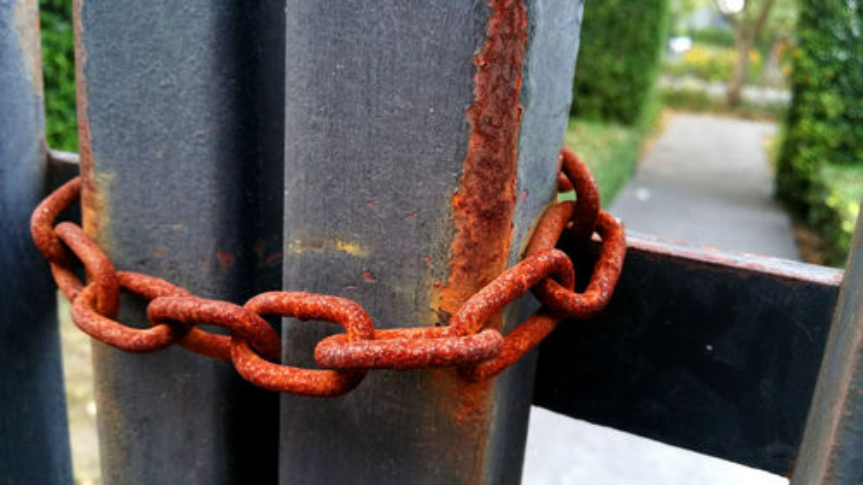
**Question:** How far is the rusty chain located at (347, 313) located from point (622, 368) in centimeters? Digits only.
**Answer:** 8.1

**Question:** How far is point (691, 415) located from point (658, 349) in centimeters? Digits only.
**Answer:** 2.1

**Question:** I want to know how far the rusty chain is from the camera. Use centimeters. Digits only.
**Answer:** 30.6

**Question:** the depth at point (294, 213) in centimeters? Digits only.
**Answer:** 31.2

